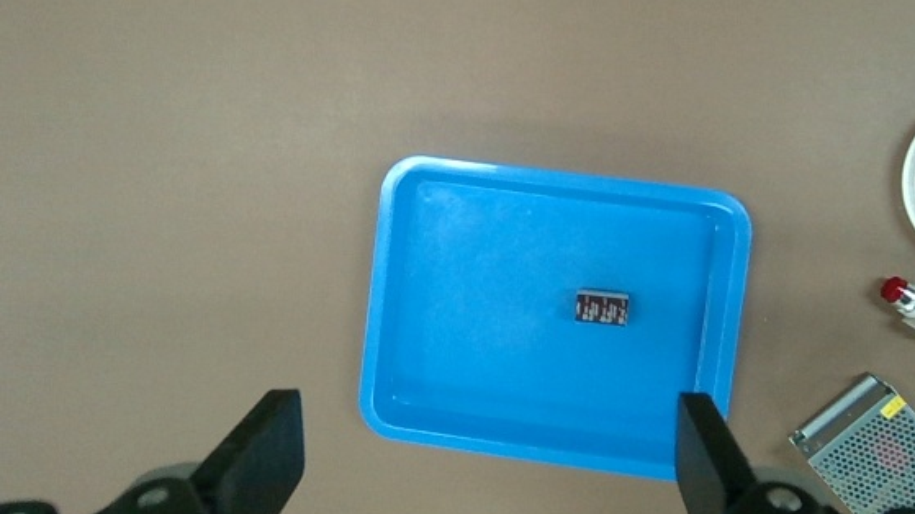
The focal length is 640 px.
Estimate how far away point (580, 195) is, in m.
0.582
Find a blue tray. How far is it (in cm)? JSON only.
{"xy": [482, 362], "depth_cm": 60.3}
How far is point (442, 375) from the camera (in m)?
0.605
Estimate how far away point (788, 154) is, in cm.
58.5
